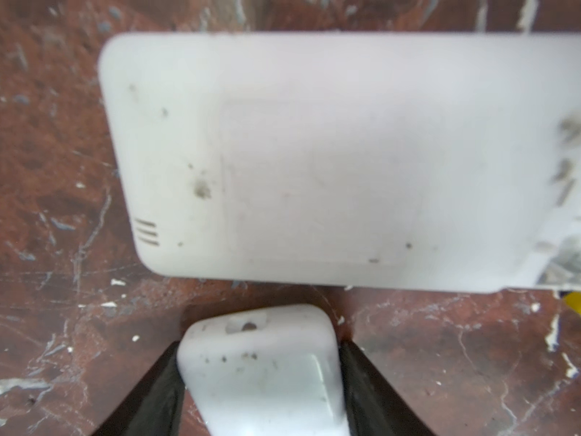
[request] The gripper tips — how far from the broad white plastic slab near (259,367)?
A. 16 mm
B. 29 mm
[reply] A
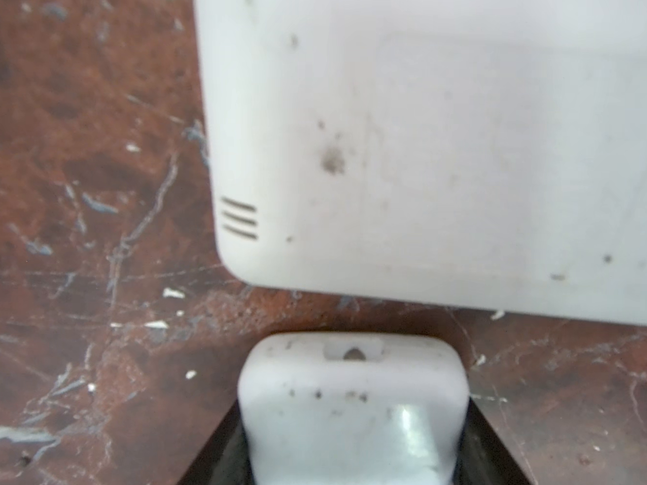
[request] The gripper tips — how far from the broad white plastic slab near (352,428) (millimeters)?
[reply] 20 mm
